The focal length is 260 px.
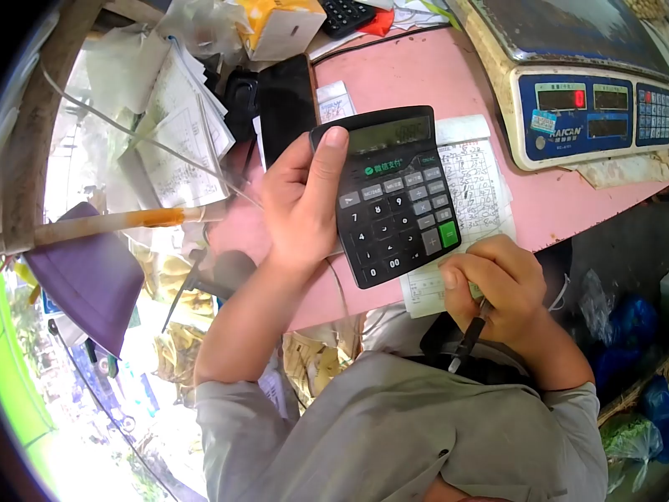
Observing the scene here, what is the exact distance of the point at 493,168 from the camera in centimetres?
22.5

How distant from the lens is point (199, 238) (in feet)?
1.214

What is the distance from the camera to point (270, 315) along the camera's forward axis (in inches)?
10.67

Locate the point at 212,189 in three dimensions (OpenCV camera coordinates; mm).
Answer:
(-144, -71, 272)

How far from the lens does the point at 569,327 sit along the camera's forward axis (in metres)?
0.641

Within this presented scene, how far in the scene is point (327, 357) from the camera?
2.699 ft

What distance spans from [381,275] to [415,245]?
0.042 m

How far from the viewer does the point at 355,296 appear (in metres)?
0.306

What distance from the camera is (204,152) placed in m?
0.250

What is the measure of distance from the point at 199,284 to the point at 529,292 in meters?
0.360

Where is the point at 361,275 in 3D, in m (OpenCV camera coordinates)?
(0.024, 0.022, 0.228)

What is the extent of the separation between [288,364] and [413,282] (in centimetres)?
70.5

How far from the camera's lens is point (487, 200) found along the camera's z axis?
0.235 m

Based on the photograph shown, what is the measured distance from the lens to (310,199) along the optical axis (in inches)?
7.59

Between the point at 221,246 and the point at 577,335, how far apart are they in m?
1.190

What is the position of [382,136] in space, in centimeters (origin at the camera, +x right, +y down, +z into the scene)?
(4.0, -10.2, 21.1)
